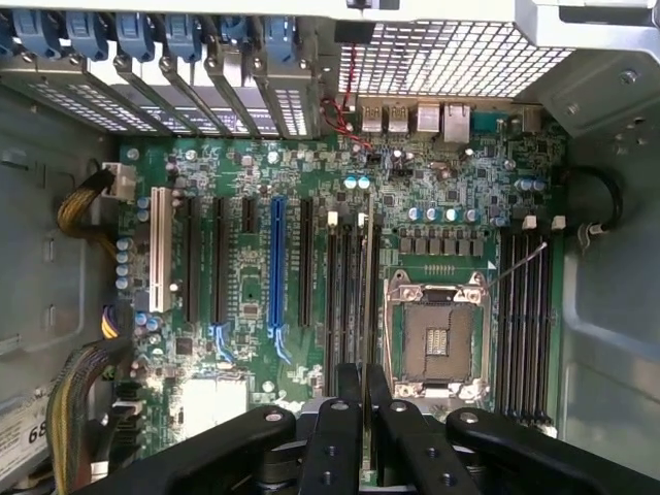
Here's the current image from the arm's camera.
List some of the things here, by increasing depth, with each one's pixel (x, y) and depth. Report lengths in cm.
- black yellow cable bundle: [67, 408]; 20.8 cm
- black yellow cable bundle: [71, 212]; 22.2 cm
- black cable: [613, 188]; 24.0 cm
- black yellow cable bundle: [109, 329]; 25.5 cm
- black cable: [119, 414]; 27.3 cm
- red wire: [340, 127]; 28.2 cm
- green motherboard: [259, 268]; 29.2 cm

